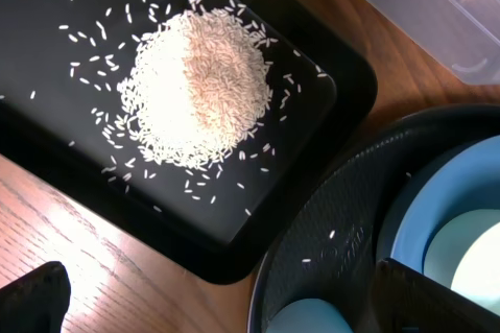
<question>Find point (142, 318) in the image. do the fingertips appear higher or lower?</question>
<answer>higher</answer>
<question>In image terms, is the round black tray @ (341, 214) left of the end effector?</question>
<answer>no</answer>
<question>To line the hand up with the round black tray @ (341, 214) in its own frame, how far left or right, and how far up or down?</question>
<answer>right 10.1 cm, then down 9.3 cm</answer>
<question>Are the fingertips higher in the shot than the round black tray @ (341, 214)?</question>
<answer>no</answer>
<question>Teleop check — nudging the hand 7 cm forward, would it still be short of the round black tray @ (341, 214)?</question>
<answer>yes</answer>
